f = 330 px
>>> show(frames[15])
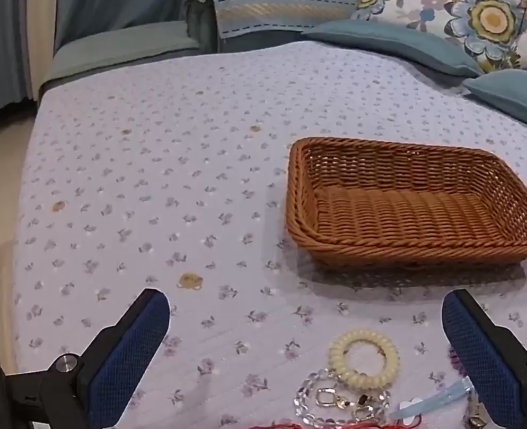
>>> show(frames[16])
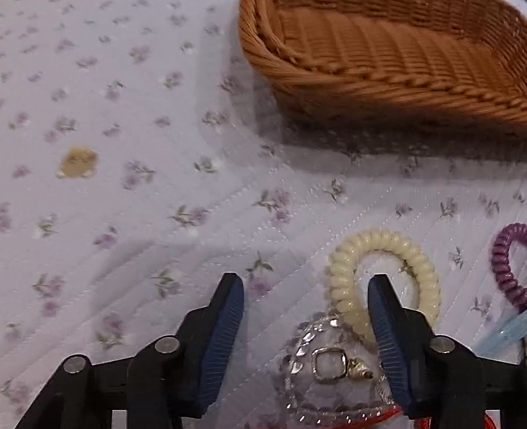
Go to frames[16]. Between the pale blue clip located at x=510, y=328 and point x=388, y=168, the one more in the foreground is the pale blue clip located at x=510, y=328.
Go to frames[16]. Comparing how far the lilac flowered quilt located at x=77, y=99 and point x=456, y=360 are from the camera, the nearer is point x=456, y=360.
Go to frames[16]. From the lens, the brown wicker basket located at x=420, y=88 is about 0.126 m away.
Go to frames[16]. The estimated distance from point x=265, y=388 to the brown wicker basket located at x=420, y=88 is 0.142 m.
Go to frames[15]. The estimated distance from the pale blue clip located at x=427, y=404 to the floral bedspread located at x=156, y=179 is 0.384 m.
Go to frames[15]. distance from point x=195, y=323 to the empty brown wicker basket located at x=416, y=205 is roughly 0.274 m
